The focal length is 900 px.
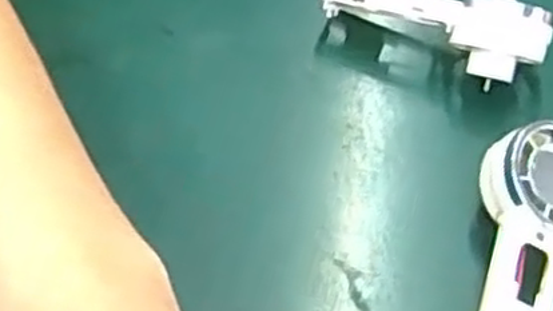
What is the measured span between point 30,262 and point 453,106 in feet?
0.710

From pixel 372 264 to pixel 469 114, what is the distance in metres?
0.092

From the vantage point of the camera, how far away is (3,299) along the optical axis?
218mm

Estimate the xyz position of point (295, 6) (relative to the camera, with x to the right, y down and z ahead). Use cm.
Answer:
(0.8, -6.6, 39.6)

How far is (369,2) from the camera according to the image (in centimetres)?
37.2

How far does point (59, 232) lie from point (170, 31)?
0.547ft

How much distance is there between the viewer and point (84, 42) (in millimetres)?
375

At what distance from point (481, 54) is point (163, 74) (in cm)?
12.8

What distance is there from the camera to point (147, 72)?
0.372 m

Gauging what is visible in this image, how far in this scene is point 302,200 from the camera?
33.8 centimetres

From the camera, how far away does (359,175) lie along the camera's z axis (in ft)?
1.131

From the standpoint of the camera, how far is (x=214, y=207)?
334mm

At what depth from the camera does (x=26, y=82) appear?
29.2cm

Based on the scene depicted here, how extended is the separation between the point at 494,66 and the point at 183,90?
0.407 ft

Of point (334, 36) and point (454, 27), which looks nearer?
point (454, 27)

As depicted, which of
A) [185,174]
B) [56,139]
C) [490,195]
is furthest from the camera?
[185,174]

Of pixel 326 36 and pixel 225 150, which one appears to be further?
pixel 326 36

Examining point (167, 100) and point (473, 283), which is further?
point (167, 100)

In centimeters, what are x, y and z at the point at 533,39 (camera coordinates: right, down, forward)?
(9.8, -4.5, 34.7)

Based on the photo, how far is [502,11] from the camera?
344 millimetres

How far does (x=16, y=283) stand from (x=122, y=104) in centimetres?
15.1

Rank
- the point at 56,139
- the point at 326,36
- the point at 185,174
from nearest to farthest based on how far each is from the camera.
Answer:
1. the point at 56,139
2. the point at 185,174
3. the point at 326,36

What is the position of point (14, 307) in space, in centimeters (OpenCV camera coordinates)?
(-6.3, 3.6, 21.5)
